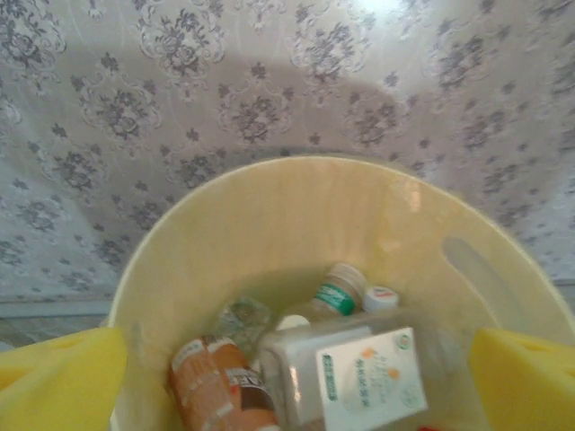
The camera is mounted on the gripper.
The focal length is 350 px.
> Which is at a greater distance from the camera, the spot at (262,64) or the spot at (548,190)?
the spot at (548,190)
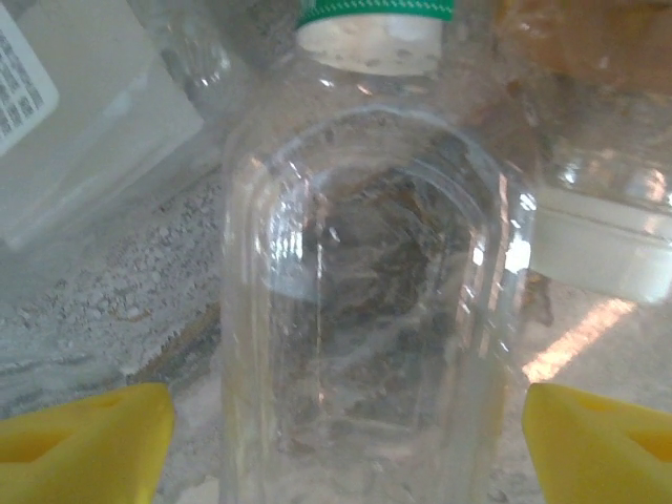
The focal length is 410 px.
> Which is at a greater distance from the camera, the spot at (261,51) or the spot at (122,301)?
the spot at (122,301)
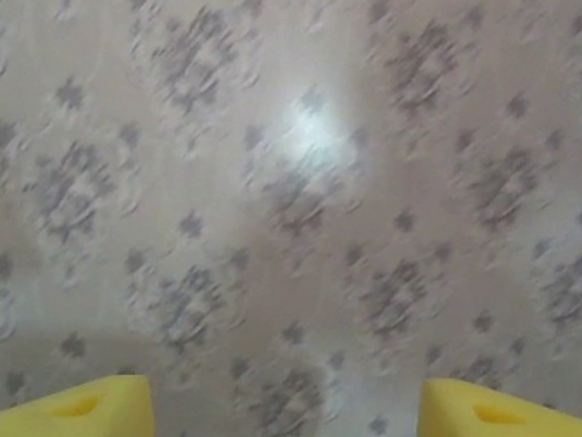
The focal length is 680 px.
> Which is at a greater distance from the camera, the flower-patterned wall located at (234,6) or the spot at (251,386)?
the spot at (251,386)
